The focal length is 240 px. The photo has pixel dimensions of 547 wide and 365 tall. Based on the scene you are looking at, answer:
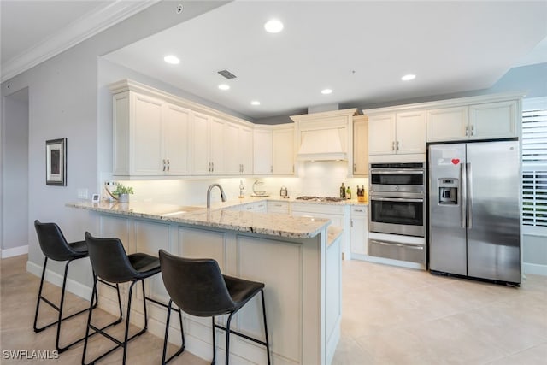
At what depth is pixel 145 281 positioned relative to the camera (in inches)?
86.2

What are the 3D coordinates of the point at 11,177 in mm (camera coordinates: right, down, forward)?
(-4424, -87, 4023)

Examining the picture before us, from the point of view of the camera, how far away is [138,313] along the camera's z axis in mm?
2234

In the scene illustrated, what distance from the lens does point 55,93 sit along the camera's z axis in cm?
304

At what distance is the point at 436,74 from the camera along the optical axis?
3117 millimetres

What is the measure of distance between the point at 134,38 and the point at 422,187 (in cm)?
403

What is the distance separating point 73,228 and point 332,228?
3.01 metres

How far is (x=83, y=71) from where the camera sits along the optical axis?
2.75m

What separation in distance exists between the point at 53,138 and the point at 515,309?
226 inches

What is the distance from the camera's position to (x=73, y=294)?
2846 mm

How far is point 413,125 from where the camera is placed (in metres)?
3.62

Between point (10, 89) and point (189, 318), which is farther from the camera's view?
point (10, 89)

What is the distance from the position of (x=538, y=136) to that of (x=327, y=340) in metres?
4.19

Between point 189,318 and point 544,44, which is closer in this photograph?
point 189,318

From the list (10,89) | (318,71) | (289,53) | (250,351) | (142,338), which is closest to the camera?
(250,351)

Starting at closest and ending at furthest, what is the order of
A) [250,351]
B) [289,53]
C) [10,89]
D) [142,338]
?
[250,351]
[142,338]
[289,53]
[10,89]

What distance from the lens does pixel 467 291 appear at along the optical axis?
2.95 metres

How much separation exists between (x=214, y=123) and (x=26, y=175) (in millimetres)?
3485

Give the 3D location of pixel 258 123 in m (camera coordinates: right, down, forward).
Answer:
(-0.35, -1.39, 5.63)

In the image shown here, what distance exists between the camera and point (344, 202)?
4121 millimetres

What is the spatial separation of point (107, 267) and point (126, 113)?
5.73 feet

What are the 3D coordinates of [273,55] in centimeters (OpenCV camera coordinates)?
(0, -138, 261)
